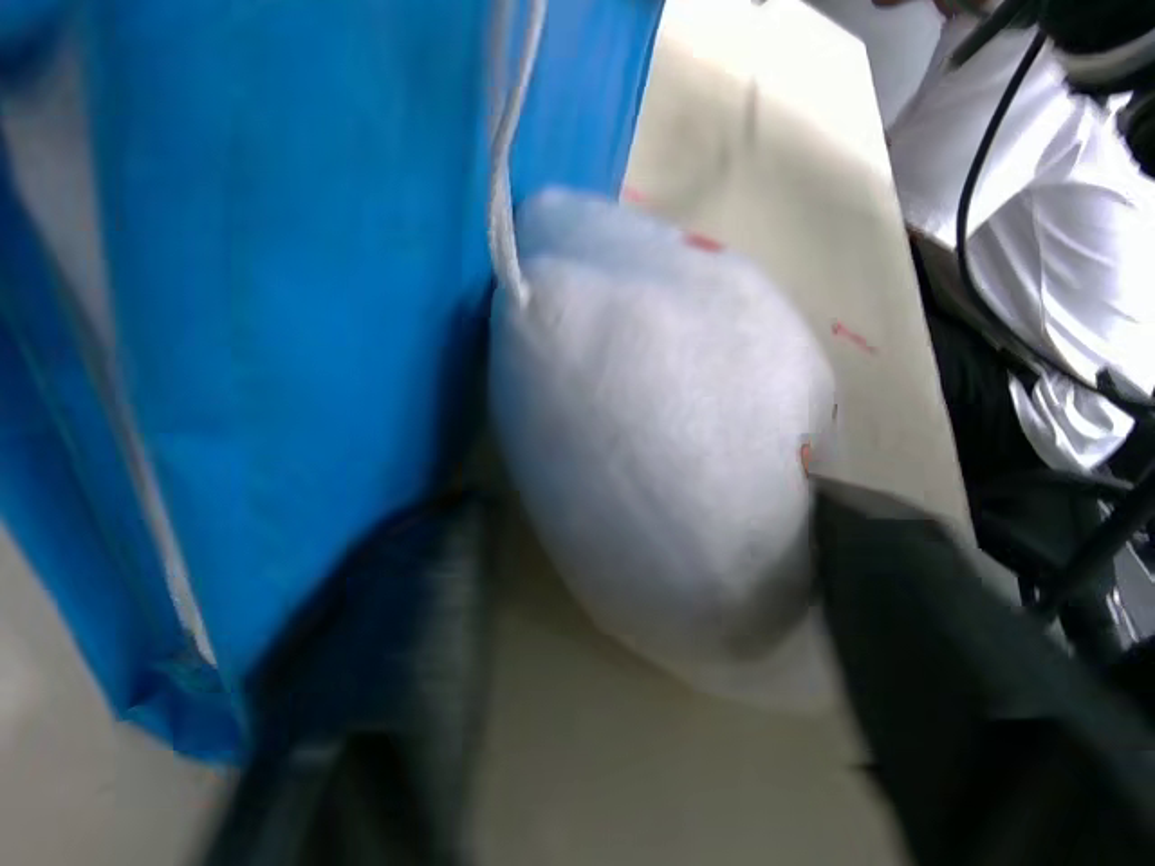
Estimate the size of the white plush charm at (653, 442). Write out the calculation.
Real size ≈ 5.2 cm
Opposite edges: (627, 644), (682, 233)
Apparent size = √((682 - 627)² + (644 - 233)²) = 415 px
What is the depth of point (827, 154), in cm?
34.0
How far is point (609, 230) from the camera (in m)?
0.092
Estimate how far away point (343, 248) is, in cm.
6.3
